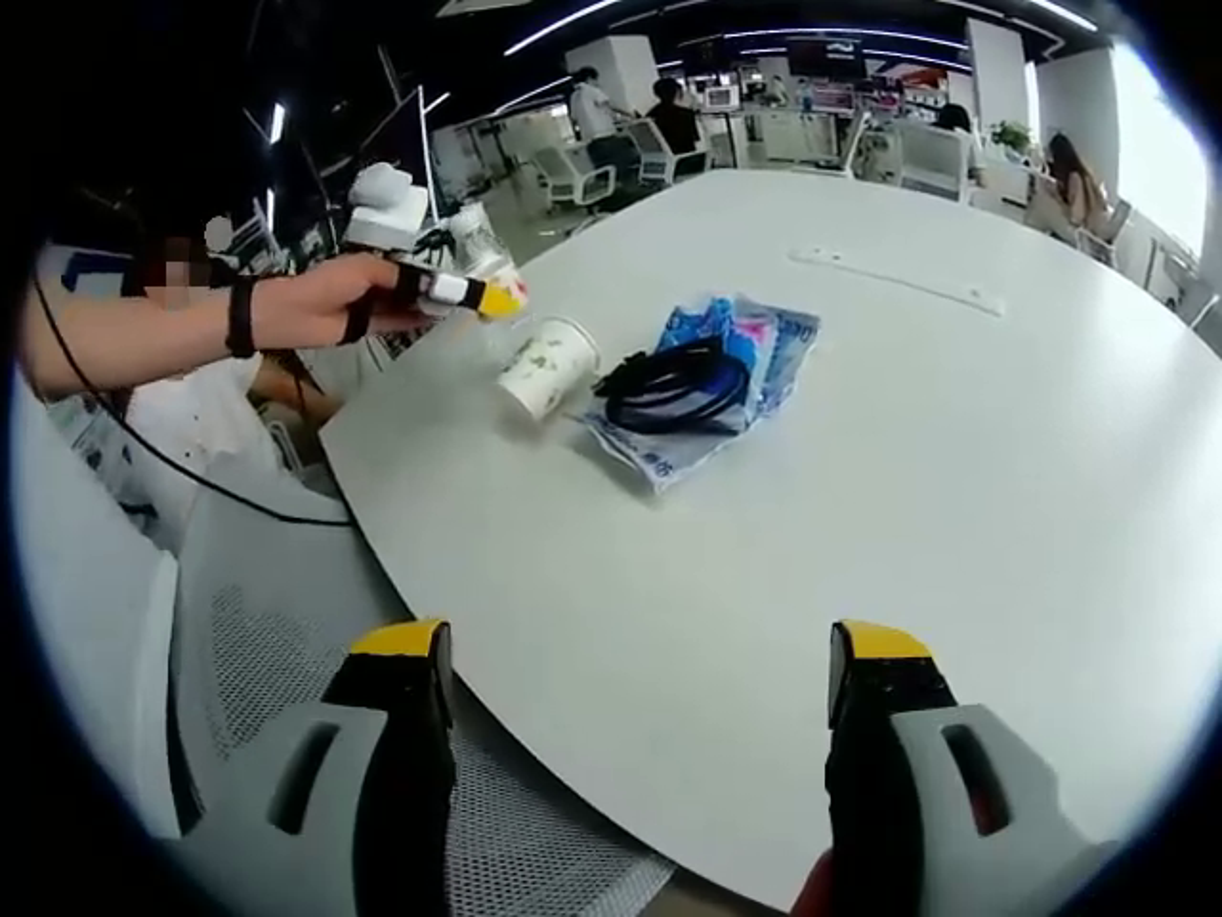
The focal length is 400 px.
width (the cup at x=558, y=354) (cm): 5.5
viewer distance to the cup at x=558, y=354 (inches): 12.7
